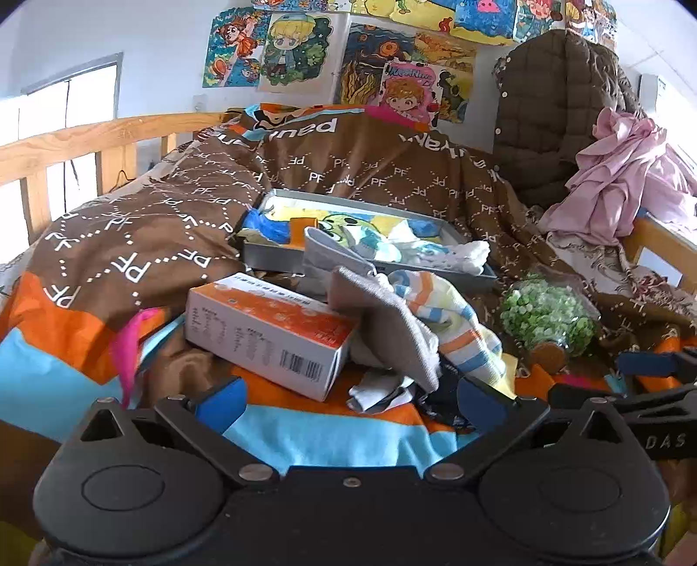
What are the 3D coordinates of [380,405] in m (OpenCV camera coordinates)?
(0.020, 0.075, 0.226)

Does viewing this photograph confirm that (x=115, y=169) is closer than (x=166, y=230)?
No

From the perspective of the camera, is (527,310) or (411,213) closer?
(527,310)

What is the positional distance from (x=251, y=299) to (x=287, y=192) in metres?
0.398

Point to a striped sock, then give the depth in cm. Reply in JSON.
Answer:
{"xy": [457, 323], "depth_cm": 27.0}

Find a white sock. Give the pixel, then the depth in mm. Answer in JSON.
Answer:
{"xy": [379, 392], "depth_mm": 220}

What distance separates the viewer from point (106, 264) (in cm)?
22.9

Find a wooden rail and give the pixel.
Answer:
[86,139]

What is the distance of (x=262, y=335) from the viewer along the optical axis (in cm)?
22.7

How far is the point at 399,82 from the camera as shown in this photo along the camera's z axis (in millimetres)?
1060

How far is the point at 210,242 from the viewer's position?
1.157 feet

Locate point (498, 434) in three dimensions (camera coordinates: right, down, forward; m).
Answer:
(0.037, 0.034, 0.073)

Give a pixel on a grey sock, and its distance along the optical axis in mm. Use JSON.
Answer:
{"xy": [393, 323], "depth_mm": 232}

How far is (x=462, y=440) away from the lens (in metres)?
0.238

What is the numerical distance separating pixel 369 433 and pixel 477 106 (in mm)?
1359

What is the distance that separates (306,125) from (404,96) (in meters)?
0.546

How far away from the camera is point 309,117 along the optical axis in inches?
32.39

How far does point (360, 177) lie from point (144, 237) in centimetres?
52.9

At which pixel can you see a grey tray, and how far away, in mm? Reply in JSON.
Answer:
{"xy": [269, 255], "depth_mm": 396}

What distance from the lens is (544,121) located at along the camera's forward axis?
758 millimetres

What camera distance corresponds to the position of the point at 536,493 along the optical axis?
1.86 inches

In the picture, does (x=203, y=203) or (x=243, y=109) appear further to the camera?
(x=243, y=109)
